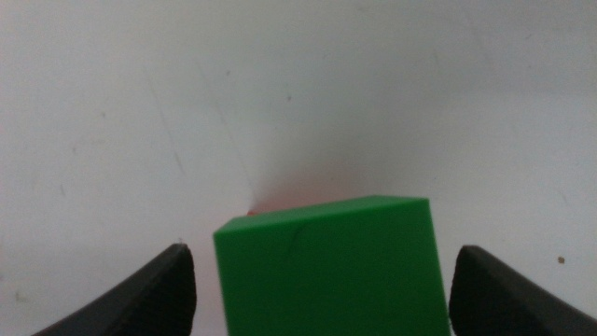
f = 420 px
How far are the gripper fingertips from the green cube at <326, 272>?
1.6 centimeters
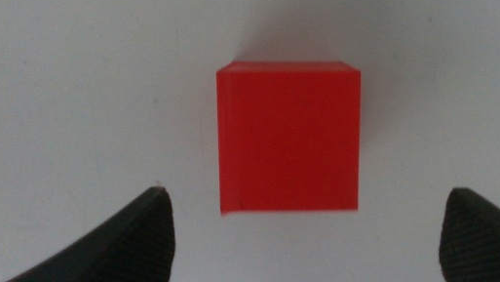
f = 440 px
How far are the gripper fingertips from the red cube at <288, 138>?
3.8 centimeters
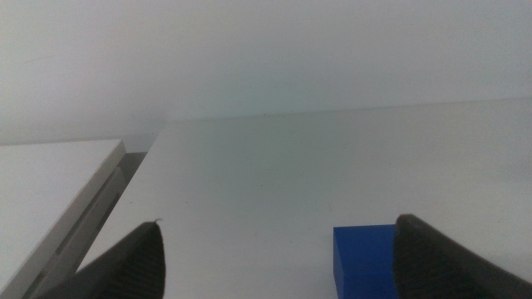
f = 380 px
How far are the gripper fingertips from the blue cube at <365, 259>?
17.6 centimeters
